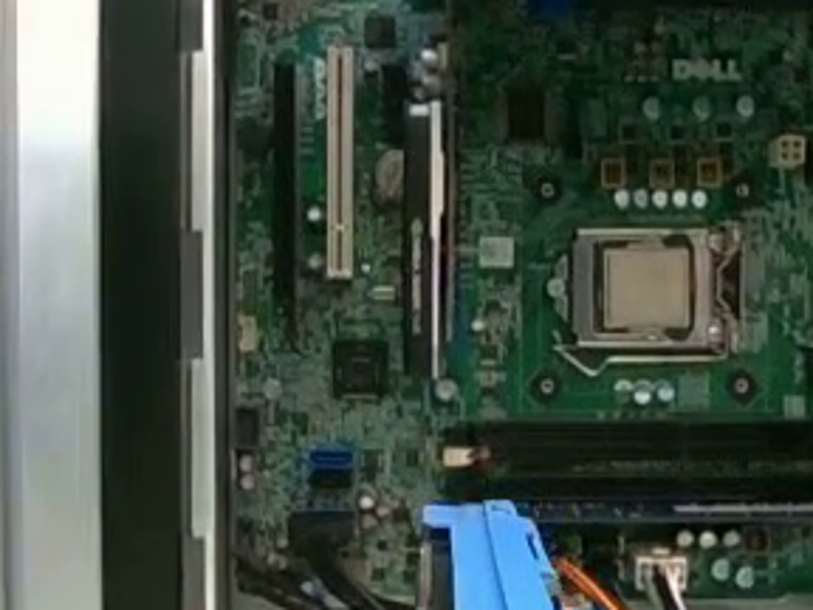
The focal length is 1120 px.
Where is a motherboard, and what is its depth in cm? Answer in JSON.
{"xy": [554, 249], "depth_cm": 42.7}
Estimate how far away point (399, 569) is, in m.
0.43
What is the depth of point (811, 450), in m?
0.42
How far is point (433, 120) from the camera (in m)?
0.36
